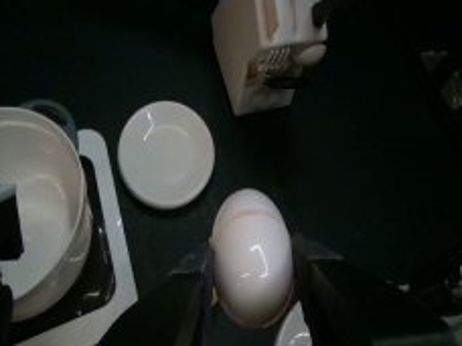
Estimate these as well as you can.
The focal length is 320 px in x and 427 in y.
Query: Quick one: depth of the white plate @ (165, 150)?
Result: About 350 millimetres
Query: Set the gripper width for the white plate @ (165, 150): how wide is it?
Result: About 102 millimetres
